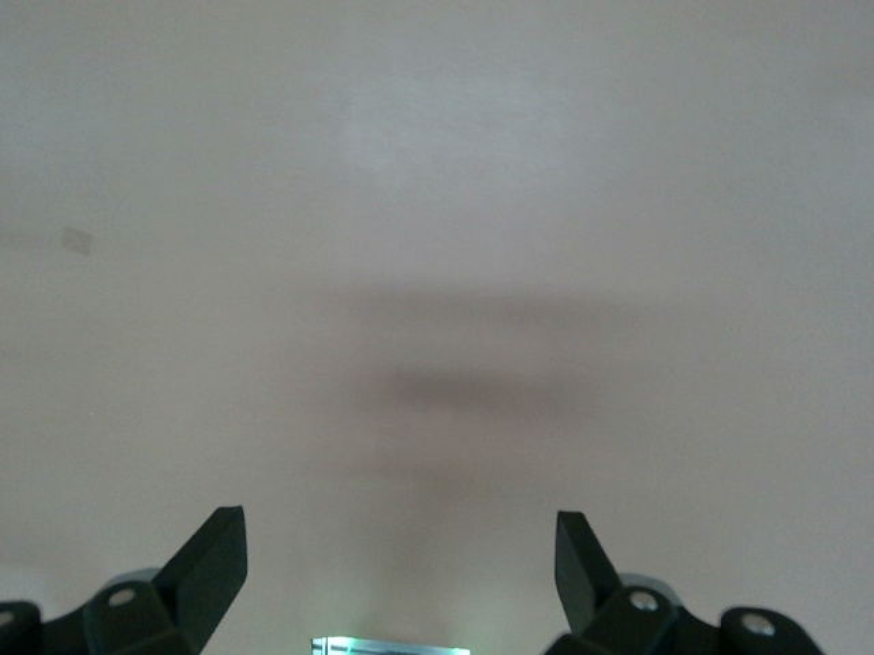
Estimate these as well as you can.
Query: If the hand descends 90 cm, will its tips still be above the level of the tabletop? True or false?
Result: false
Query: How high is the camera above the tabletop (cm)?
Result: about 53 cm
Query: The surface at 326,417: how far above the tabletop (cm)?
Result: about 0 cm
